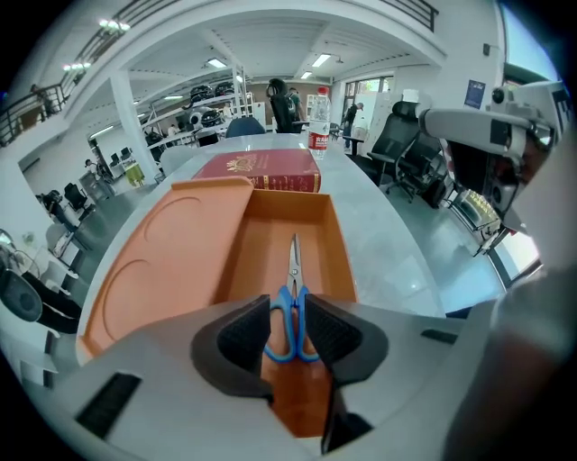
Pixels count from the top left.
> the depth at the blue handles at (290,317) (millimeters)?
123
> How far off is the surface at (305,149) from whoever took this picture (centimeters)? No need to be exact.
35
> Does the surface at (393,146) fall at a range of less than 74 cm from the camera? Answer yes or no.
No.
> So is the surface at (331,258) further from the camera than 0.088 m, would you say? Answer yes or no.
Yes.
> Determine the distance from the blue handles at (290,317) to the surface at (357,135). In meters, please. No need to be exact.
3.88
